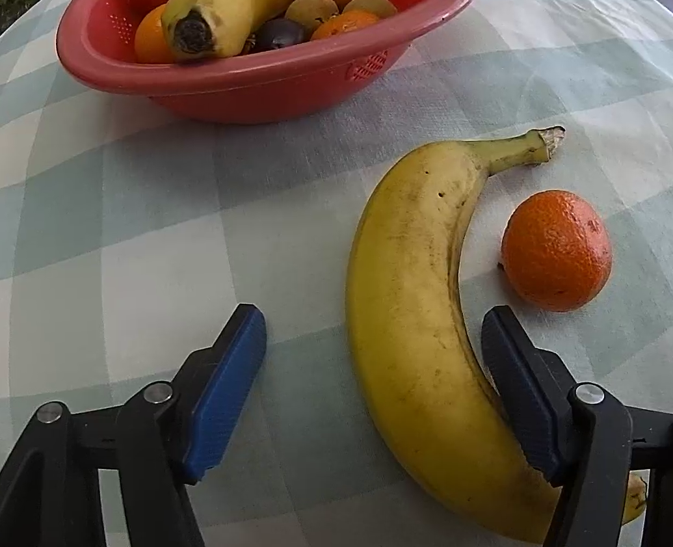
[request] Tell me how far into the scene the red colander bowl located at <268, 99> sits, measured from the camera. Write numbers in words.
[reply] thirteen centimetres
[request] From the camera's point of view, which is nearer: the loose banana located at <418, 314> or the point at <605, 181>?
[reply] the loose banana located at <418, 314>
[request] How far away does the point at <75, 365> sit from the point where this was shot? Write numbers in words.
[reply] twelve centimetres
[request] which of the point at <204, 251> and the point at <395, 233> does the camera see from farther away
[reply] the point at <204, 251>
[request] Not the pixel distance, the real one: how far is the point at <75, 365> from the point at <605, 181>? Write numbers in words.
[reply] twenty-two centimetres
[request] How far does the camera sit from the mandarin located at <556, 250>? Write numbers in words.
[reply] ten centimetres
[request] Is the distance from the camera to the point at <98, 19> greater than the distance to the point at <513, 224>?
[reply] yes
